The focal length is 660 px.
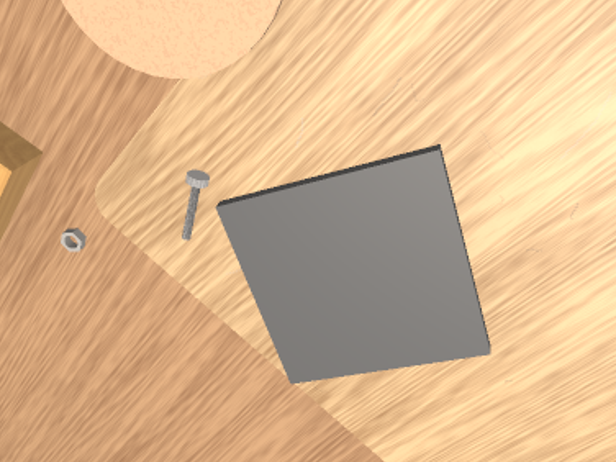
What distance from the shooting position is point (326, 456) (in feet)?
1.116

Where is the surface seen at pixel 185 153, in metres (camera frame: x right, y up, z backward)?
(-0.051, 0.032, -0.280)

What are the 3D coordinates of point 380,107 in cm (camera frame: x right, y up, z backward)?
(2.8, 4.6, -25.5)

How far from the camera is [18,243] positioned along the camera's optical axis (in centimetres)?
32.0

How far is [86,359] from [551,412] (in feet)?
0.773

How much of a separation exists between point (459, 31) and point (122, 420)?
264 mm

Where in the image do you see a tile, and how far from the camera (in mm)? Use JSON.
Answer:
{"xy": [361, 267], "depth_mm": 279}

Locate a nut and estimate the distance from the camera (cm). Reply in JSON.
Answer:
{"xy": [71, 243], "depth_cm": 31.1}

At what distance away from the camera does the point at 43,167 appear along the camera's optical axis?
0.298 m

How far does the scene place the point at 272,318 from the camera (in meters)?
0.299

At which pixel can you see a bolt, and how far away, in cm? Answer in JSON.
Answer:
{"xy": [195, 184], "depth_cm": 27.5}

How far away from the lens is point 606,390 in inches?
11.33

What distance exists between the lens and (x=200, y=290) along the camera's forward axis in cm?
30.9

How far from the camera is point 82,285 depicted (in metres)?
0.323

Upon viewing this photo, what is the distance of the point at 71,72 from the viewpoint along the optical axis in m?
0.276
